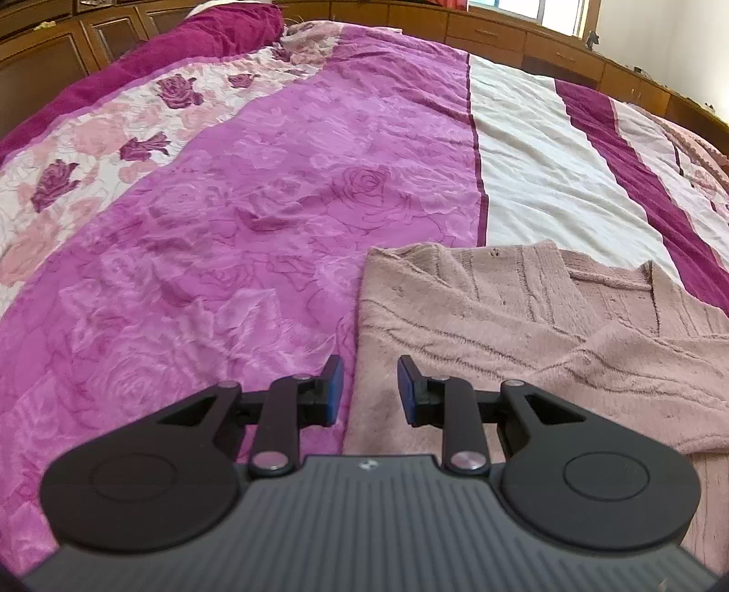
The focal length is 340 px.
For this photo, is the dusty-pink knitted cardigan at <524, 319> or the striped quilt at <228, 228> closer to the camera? the dusty-pink knitted cardigan
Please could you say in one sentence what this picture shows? The picture shows a robot gripper in front of a folded pink knitted garment on a colourful bed.
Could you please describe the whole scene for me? A dusty-pink knitted garment lies folded on a bed covered with purple, white and floral bedding. A dark two-fingered gripper reaches in from the bottom of the view. Behind the bed there is wooden furniture, with part of a window at the top.
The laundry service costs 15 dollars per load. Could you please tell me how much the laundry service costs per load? 15 dollars
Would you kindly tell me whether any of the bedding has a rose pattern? Yes, some of the bedding has a rose pattern.
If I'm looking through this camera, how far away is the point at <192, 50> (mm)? about 604 millimeters
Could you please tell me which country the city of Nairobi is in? Kenya
